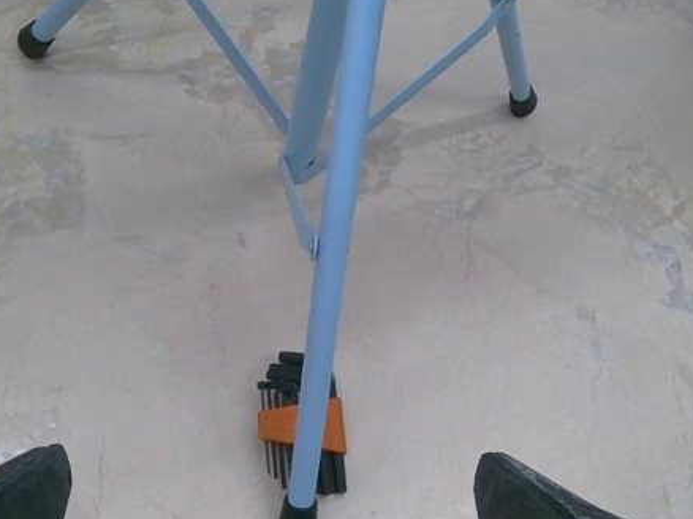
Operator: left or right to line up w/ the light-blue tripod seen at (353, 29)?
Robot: Right.
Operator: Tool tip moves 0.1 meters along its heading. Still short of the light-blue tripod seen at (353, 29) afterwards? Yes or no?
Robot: Yes.
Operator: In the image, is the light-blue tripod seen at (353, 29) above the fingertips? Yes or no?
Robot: Yes.
